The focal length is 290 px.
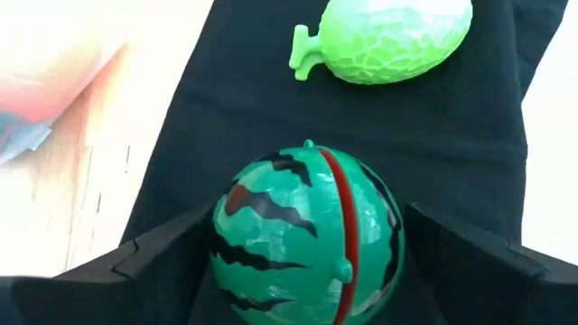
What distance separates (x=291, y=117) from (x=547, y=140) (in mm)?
136

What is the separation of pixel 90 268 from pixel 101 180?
0.274 ft

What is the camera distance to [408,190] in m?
0.131

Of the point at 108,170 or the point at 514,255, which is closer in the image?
the point at 514,255

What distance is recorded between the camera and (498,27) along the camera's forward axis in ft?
0.474

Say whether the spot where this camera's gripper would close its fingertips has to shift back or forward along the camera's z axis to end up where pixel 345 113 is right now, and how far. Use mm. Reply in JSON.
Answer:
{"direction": "forward", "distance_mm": 31}

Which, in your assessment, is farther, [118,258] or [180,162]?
[180,162]

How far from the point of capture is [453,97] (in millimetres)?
139

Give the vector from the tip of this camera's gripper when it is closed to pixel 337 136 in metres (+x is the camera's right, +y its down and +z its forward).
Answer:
(0.013, -0.032, 0.028)

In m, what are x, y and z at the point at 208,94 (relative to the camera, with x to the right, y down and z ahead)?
(-0.037, -0.033, 0.139)

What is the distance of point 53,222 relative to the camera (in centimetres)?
12.4

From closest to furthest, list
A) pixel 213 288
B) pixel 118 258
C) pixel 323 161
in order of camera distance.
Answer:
pixel 118 258 → pixel 323 161 → pixel 213 288

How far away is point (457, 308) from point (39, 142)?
0.173 m

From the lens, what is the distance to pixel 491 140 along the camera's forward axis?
0.432 ft

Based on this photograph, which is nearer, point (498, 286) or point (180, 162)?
point (498, 286)

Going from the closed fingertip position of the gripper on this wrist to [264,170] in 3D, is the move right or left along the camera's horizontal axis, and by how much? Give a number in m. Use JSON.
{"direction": "left", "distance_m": 0.017}

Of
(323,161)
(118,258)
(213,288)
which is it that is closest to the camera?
(118,258)

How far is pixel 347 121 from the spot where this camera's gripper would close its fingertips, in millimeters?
52

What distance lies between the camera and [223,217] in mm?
87

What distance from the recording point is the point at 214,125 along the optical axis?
0.135 meters

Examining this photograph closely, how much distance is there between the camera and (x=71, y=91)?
0.131 metres

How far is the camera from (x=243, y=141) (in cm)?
13.4

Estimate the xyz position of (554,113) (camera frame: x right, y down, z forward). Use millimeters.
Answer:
(144, -28, 157)

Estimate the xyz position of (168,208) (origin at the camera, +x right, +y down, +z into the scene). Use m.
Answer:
(-0.050, 0.018, 0.123)

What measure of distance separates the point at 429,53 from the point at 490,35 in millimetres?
46

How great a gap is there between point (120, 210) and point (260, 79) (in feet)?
0.285

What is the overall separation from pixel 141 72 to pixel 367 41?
0.109m
